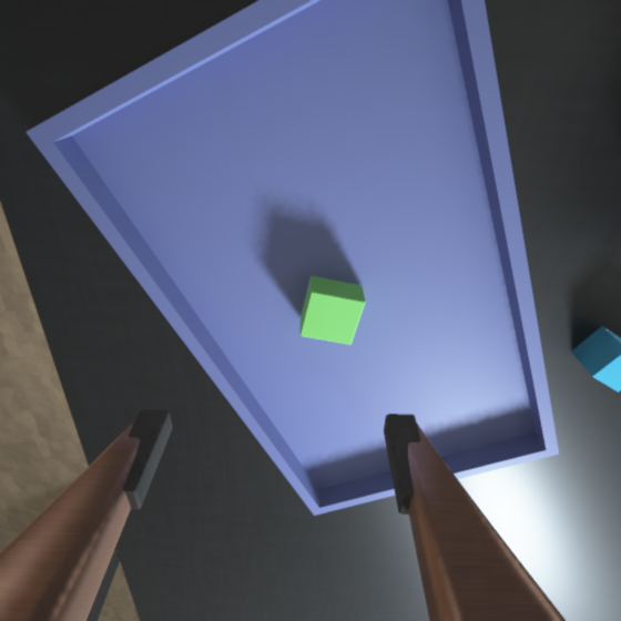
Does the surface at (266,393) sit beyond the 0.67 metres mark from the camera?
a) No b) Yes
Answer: a) No
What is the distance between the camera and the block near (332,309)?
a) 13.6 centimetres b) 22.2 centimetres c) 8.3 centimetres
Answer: b) 22.2 centimetres
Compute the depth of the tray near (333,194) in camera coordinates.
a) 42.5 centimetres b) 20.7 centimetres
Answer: b) 20.7 centimetres
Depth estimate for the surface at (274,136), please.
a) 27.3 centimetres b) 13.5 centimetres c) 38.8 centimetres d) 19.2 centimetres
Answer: d) 19.2 centimetres
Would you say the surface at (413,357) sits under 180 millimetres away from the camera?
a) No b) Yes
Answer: a) No
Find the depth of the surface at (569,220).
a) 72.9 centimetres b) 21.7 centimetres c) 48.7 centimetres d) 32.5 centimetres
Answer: b) 21.7 centimetres
